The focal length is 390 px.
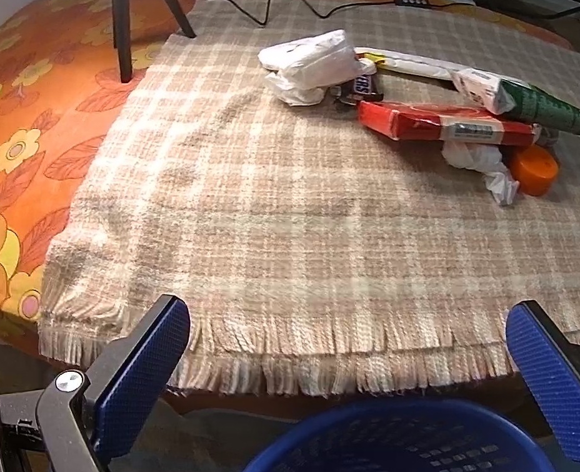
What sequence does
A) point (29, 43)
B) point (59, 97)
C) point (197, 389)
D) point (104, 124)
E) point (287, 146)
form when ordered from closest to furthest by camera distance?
point (197, 389)
point (287, 146)
point (104, 124)
point (59, 97)
point (29, 43)

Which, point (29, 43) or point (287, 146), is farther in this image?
point (29, 43)

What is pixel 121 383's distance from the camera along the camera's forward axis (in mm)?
78

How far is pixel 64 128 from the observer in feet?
1.136

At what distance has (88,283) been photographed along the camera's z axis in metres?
0.243

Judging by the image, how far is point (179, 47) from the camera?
0.413m

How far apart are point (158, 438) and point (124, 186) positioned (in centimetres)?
37.0

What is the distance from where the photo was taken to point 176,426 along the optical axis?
47.5 centimetres

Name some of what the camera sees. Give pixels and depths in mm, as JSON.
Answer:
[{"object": "candy bar wrapper", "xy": [359, 89], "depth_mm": 347}, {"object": "orange lid", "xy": [533, 171], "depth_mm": 276}, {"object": "green packet", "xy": [543, 104], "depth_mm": 266}, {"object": "checked fringed blanket", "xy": [342, 234], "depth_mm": 269}, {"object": "white bag", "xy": [310, 66], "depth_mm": 303}, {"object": "red carton", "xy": [445, 123], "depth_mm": 259}]

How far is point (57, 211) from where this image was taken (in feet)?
0.940

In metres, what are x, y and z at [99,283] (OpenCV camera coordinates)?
(-0.133, 0.035, 0.244)

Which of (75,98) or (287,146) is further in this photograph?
(75,98)

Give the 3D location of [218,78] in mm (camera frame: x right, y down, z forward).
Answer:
(-78, -160, 373)

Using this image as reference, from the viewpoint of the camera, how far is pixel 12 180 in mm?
308

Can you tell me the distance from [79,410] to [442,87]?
0.424 meters

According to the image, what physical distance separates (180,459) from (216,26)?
0.576 m

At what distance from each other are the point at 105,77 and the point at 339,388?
1.355 feet

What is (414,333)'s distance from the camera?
0.747 ft
